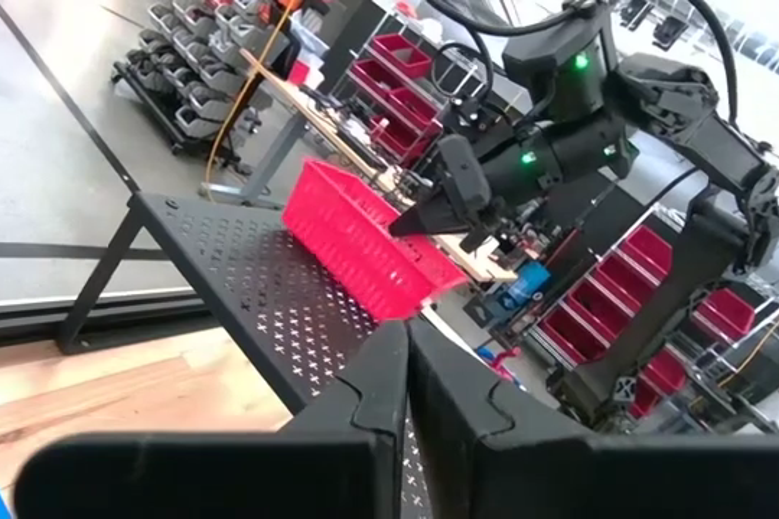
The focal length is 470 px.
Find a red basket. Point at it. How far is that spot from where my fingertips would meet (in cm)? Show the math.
Where the fingertips would meet: at (409, 345), depth ≈ 11.0 cm
Red basket: at (393, 271), depth ≈ 36.3 cm
Forward = object depth - fingertip depth = 36.3 - 11.0 = 25.3 cm
Right of the fingertips ≈ 1.1 cm
Down from the fingertips ≈ -1.3 cm
Distance = √(forward² + right² + down²) = √(25.3² + 1.1² + (-1.3)²) = 25.4 cm
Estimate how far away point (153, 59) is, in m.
2.922
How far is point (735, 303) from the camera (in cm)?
358.5
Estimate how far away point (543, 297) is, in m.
3.957
